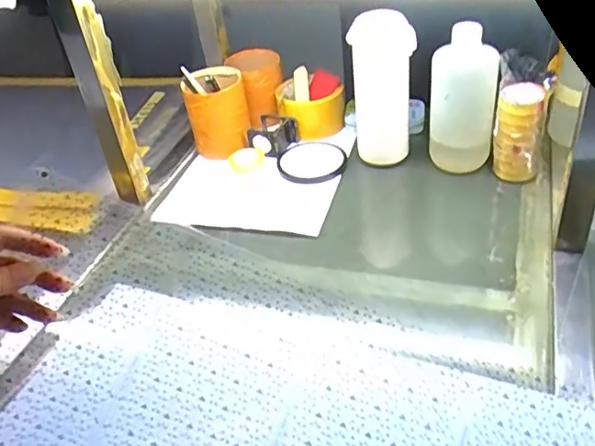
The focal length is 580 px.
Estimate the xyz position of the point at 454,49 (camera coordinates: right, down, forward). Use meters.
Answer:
(0.176, -0.194, 0.644)

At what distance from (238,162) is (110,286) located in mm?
351

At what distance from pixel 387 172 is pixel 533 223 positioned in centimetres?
19.7

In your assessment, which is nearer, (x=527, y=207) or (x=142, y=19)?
(x=527, y=207)

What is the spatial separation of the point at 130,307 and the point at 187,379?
7.2cm

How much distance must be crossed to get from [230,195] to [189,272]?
313 mm

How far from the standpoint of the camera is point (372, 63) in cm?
68.6

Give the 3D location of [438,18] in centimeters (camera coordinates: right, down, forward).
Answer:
(15.9, -23.1, 65.1)

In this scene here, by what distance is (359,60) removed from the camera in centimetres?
68.4

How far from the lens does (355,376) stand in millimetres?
434

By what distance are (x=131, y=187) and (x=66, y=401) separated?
0.335 metres

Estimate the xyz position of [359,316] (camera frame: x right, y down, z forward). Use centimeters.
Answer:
(4.9, 7.3, 45.3)

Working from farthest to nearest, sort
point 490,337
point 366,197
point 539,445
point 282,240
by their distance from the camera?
point 366,197
point 282,240
point 490,337
point 539,445

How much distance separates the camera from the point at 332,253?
0.635 meters

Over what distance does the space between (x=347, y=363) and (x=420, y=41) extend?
1.335 ft

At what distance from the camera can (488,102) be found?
660 mm

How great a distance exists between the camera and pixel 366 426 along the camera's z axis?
415 millimetres

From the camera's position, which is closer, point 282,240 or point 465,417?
point 465,417

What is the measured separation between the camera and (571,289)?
0.546m

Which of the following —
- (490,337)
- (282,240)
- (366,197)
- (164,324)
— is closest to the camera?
(164,324)

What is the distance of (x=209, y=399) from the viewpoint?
16.90 inches

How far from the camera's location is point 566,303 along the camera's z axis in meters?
0.534

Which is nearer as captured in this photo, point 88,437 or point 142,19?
point 88,437
